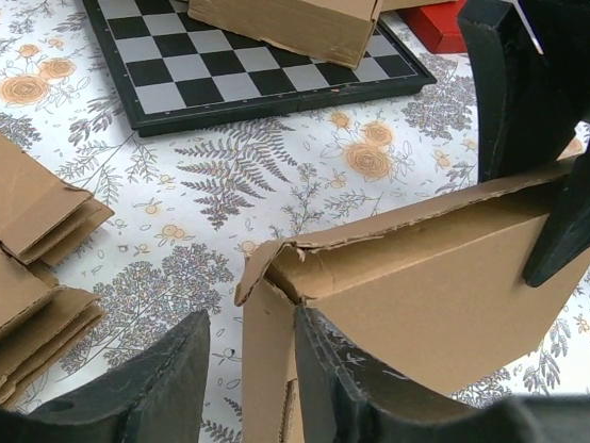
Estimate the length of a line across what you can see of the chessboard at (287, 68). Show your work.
Physical size: about 32.0 cm
Edges: (109, 68), (425, 68)
Size in pixels = 425 - 109 = 316 px
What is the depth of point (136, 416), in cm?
6.5
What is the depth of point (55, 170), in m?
0.357
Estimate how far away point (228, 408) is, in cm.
27.8
